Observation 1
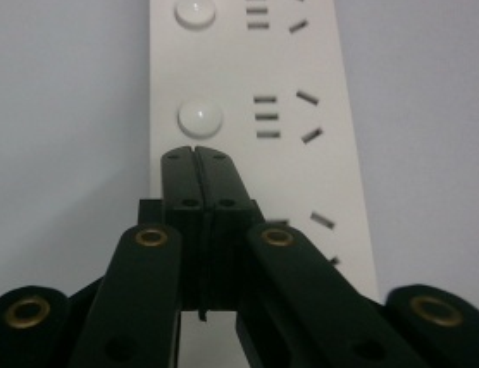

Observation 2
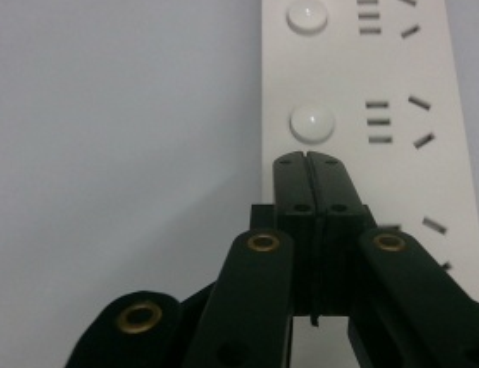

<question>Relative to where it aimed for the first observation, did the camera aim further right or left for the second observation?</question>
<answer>left</answer>
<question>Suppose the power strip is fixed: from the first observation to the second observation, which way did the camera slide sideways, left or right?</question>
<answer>left</answer>
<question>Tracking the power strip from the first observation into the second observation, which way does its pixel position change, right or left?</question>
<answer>right</answer>
